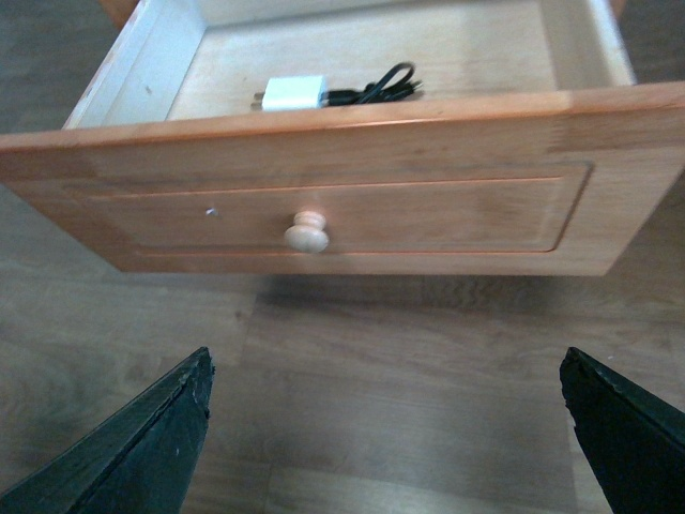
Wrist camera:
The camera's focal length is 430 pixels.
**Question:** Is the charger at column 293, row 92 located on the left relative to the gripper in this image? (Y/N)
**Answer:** Y.

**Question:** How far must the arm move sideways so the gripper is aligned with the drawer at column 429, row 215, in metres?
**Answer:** Right by 0.040 m.

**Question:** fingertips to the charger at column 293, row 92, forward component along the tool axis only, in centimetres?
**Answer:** 29.3 cm.

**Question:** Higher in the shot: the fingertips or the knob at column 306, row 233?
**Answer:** The knob at column 306, row 233.

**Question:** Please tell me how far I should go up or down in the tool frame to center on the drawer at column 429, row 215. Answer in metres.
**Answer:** Down by 0.028 m.

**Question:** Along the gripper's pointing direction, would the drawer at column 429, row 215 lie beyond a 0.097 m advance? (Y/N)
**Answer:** Y.

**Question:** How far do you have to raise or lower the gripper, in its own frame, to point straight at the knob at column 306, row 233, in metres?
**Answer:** Down by 0.038 m.

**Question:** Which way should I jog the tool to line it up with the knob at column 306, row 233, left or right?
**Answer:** Left.

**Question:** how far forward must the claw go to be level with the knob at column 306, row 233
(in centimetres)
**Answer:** 14.2 cm.

